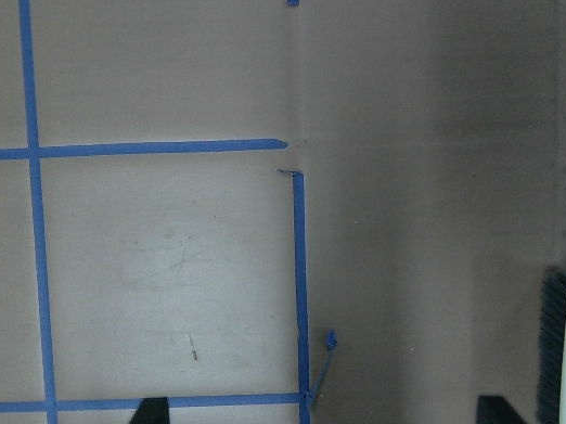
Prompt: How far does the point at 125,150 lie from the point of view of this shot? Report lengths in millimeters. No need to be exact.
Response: 461

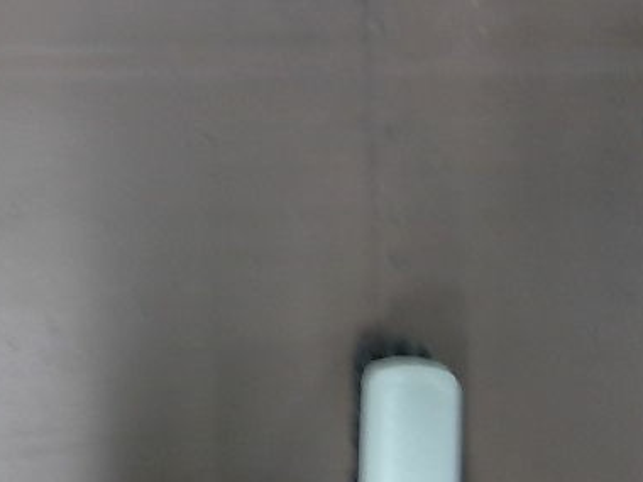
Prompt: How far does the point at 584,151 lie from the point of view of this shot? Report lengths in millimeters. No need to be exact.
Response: 403

